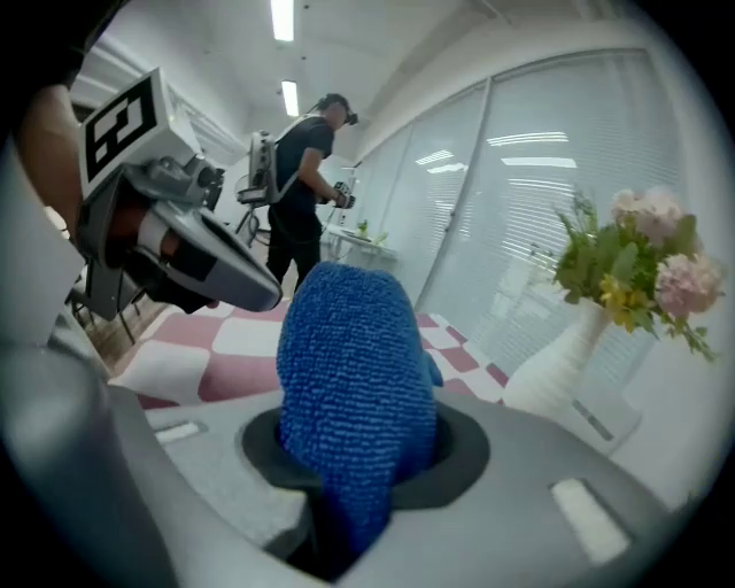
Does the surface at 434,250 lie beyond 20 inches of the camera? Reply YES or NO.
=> YES
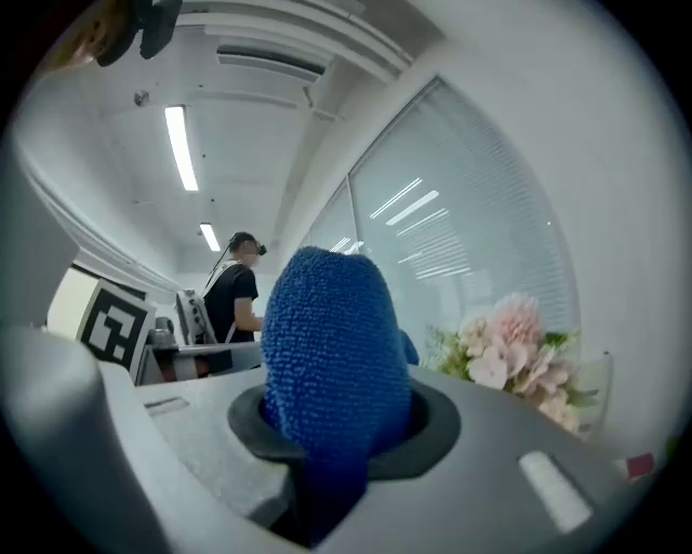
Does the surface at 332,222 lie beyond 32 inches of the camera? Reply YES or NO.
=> YES
